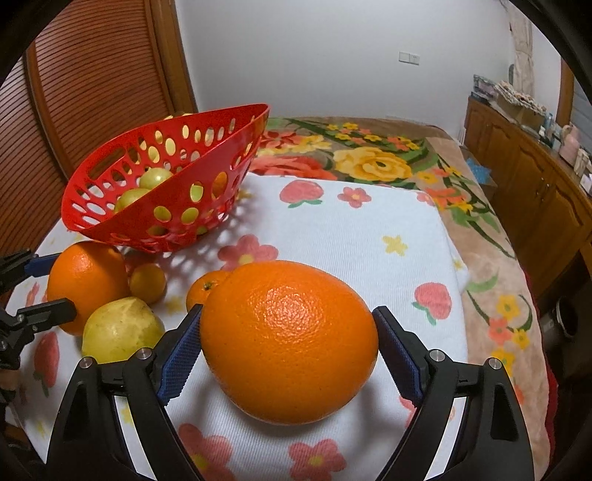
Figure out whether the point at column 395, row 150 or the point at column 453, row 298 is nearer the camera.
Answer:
the point at column 453, row 298
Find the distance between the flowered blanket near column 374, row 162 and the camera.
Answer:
81 centimeters
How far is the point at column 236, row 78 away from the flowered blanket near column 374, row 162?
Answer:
166 centimeters
